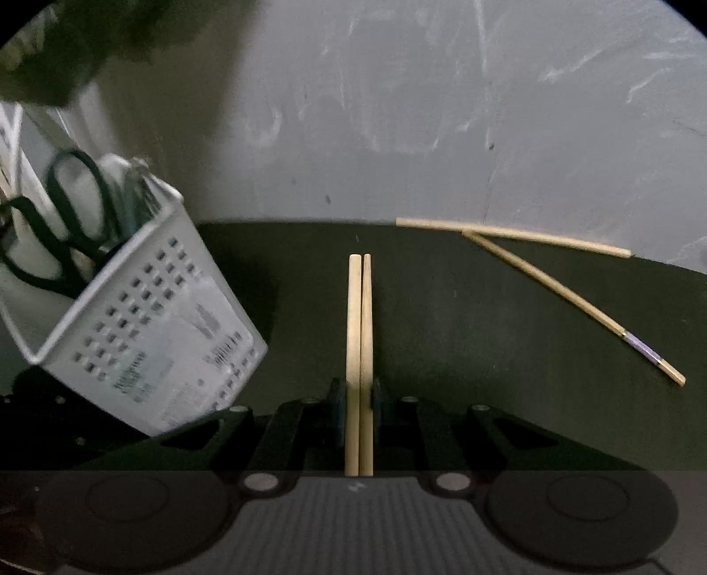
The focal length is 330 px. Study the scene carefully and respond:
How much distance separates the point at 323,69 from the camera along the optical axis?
0.710ft

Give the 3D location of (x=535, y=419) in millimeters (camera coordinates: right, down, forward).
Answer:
(112, 72, 172)

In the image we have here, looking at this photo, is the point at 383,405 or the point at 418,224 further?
the point at 418,224

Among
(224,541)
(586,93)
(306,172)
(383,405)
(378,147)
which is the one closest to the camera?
(224,541)

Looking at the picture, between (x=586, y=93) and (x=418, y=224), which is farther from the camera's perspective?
(x=418, y=224)

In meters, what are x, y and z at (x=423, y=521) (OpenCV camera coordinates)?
(0.011, 0.035, 0.044)

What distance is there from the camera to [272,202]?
0.349 metres

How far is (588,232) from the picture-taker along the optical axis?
247 mm

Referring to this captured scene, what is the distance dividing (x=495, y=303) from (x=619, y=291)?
12.4cm

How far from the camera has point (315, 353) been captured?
23.6 cm

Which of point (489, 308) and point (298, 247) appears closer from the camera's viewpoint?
point (489, 308)

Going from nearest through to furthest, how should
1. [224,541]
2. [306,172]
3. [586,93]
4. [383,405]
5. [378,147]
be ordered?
[224,541] → [383,405] → [586,93] → [378,147] → [306,172]

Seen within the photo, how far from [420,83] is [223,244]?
276mm

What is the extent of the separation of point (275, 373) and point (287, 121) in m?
0.223

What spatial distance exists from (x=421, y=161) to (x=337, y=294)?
0.137 m

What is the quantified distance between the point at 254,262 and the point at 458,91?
0.250 meters

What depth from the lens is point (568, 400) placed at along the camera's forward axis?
17.4 cm

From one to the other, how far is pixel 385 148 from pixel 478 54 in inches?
4.67

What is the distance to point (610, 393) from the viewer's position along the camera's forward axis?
16.7 cm

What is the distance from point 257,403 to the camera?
0.216 meters

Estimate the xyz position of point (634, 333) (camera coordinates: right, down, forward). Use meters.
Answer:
(0.221, 0.023, 0.187)

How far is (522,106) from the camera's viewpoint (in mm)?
192

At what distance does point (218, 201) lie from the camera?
37.3cm
